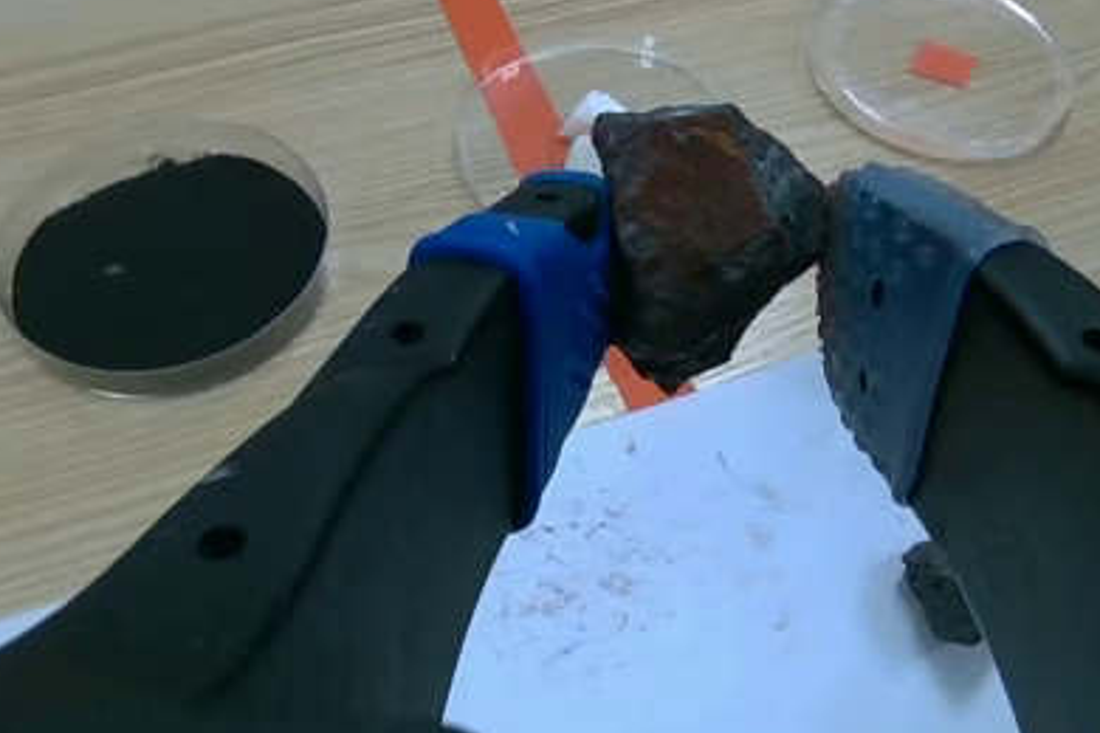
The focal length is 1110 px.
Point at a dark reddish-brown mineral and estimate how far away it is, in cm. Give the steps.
Pixel: (717, 215)
Edges: (618, 253), (828, 233)
Apparent size = √((828 − 618)² + (253 − 233)²) = 211 px
True size ≈ 2.4 cm
Distance from the camera = focal length × true size / apparent size = 1110 × 2.4 / 211 = 12.6 cm
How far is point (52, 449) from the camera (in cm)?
27.2
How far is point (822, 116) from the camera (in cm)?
37.1
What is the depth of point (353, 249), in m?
0.32
